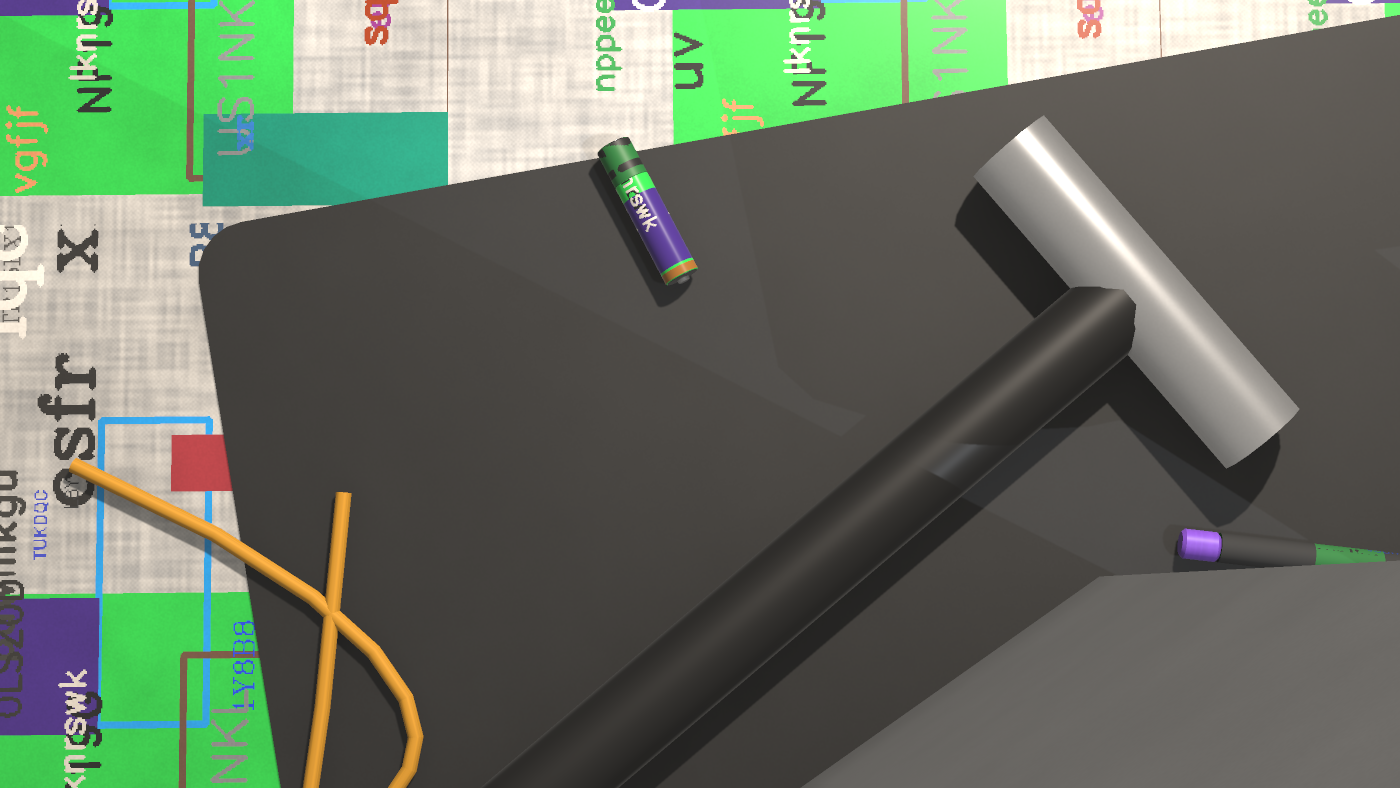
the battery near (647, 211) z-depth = 63 cm
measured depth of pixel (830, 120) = 65 cm
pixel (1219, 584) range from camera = 47 cm
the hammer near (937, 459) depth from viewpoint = 61 cm
